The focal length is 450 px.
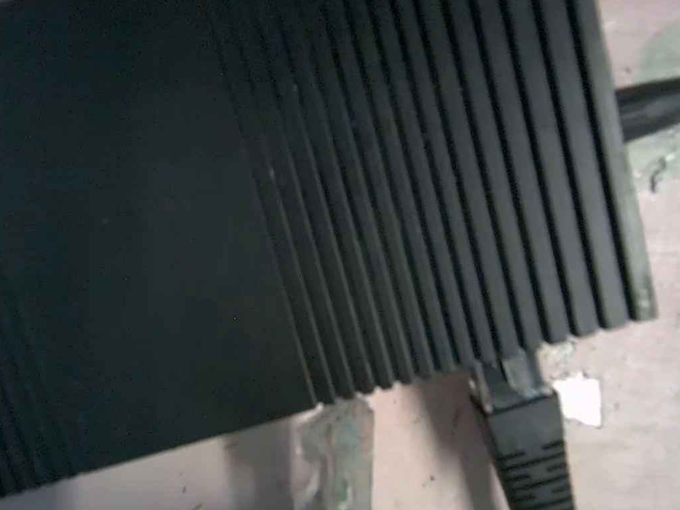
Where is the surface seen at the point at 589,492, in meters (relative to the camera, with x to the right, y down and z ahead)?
(0.055, 0.049, 0.100)

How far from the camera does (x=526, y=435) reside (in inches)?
3.13

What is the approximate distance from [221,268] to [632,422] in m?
0.092

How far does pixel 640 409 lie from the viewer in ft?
0.322

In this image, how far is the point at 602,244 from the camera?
0.067 m

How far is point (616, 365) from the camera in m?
0.097

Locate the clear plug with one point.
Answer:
(333, 451)

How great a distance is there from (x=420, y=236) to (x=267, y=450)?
0.194 ft

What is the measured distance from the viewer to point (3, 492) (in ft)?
0.233

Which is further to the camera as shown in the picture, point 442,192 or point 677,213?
point 677,213

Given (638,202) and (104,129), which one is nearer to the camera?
(104,129)

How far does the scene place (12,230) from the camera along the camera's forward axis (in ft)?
0.228

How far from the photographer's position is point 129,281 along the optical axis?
70 mm

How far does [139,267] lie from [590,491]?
103 mm

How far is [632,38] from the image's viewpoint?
91mm

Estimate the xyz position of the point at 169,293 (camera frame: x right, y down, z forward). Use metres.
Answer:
(-0.027, 0.006, 0.070)

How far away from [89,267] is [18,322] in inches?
0.57
